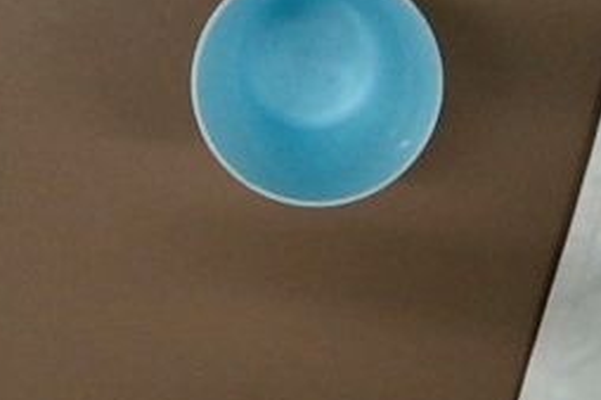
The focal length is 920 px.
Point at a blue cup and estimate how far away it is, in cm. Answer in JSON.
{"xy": [318, 62], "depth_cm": 36.3}
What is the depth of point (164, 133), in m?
0.374
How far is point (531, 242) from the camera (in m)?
0.372
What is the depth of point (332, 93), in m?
0.365
